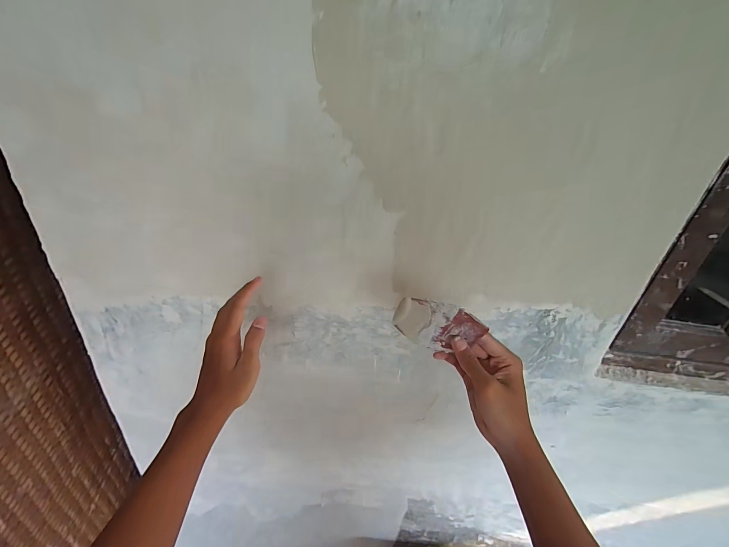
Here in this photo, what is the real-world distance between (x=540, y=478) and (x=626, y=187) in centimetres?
35.6

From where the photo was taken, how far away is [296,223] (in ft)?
1.504

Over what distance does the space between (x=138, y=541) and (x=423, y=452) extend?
0.571 metres

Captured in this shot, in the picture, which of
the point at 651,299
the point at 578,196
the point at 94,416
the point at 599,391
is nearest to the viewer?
the point at 578,196

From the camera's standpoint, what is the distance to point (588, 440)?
673 millimetres

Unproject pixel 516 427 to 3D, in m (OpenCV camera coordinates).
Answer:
(0.157, 0.159, 0.336)

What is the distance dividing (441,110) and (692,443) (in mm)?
771

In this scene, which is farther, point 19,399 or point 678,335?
point 19,399

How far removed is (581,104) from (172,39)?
0.455m

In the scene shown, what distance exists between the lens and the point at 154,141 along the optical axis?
1.354 feet

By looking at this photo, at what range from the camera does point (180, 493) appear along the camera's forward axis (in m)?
0.310

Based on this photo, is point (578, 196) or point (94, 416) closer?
point (578, 196)

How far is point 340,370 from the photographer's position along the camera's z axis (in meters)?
0.591

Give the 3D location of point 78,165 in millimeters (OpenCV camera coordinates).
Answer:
(-378, -142, 429)

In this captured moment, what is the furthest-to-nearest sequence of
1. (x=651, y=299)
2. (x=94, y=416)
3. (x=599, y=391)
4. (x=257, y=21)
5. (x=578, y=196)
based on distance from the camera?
(x=94, y=416) > (x=599, y=391) > (x=651, y=299) > (x=578, y=196) > (x=257, y=21)

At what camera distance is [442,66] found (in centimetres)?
35.5

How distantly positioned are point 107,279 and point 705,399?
1.001 m

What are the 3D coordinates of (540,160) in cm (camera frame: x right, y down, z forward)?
(21.2, -13.6, 39.2)

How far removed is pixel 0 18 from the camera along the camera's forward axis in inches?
13.57

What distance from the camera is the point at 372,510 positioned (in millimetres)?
833

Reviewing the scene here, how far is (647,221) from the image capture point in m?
0.422

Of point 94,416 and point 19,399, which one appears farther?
point 94,416

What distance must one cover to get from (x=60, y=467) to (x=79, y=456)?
0.169ft
